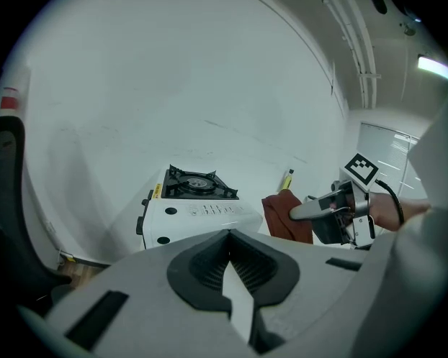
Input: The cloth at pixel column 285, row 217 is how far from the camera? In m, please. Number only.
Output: 0.191
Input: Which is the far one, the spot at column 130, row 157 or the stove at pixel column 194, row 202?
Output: spot at column 130, row 157
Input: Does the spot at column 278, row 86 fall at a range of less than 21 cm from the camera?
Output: No.
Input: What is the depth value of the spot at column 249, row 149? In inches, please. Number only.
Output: 22.8
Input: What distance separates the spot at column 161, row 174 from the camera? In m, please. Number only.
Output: 0.346
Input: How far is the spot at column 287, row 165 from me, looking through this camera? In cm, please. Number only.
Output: 78.3
